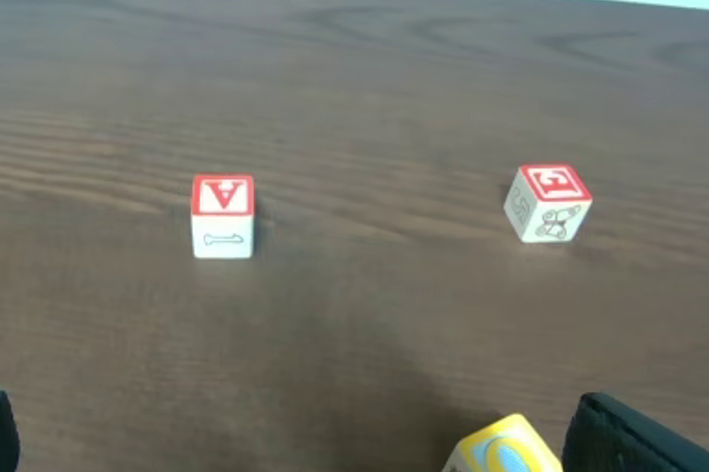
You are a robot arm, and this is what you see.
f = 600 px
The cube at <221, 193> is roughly 1.1 inches across.
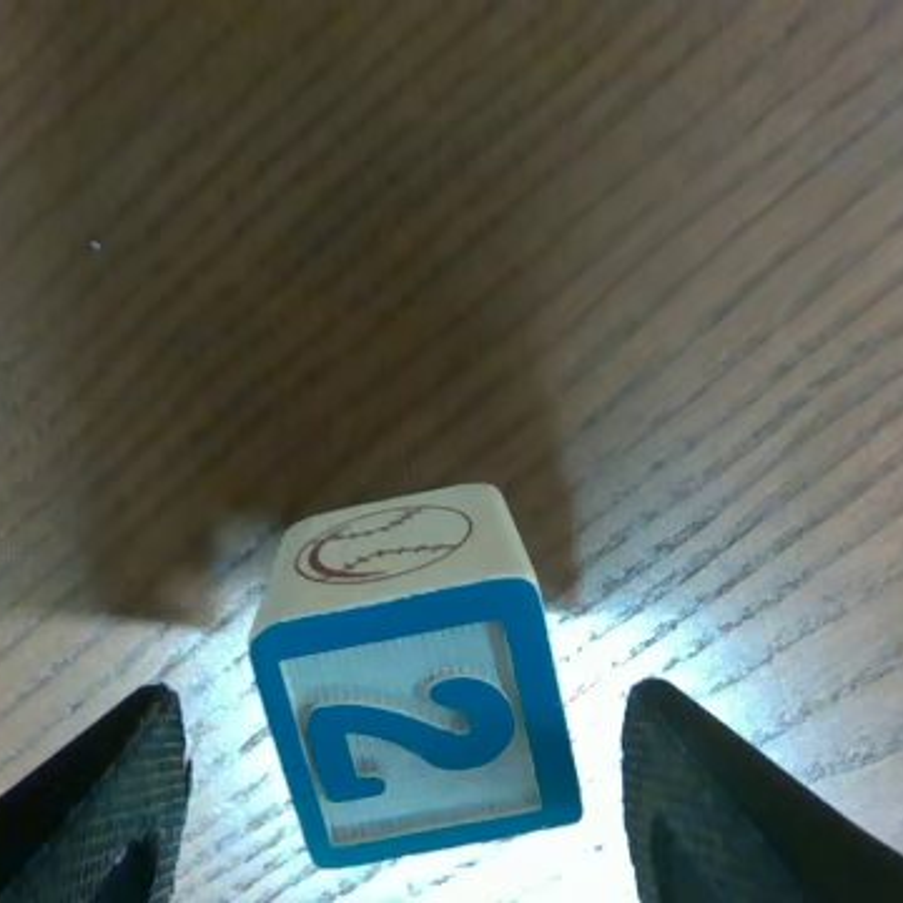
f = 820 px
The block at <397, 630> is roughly 1.1 inches across.
